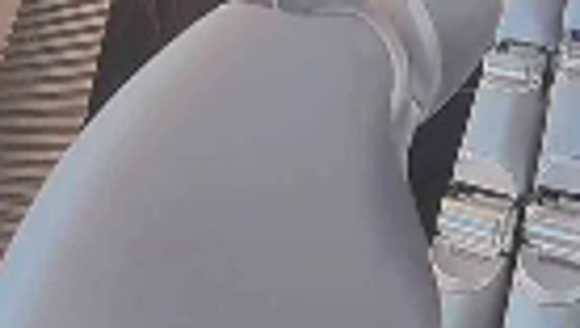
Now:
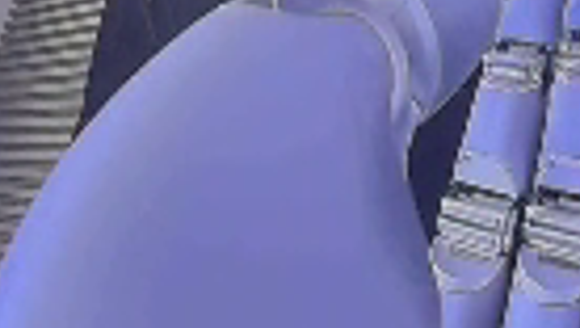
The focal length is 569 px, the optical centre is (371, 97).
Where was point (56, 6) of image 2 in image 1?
[62, 6]
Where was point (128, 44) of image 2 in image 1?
[133, 44]
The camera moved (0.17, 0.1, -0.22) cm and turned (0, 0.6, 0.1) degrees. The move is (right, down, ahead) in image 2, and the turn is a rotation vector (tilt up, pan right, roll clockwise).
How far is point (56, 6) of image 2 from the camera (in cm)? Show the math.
Match in image 1: (62, 6)
Lens distortion: too large to triangulate
Estimated depth ≈ 131.6 cm
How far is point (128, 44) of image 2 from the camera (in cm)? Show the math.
Match in image 1: (133, 44)
Lens distortion: too large to triangulate
Estimated depth ≈ 114.5 cm
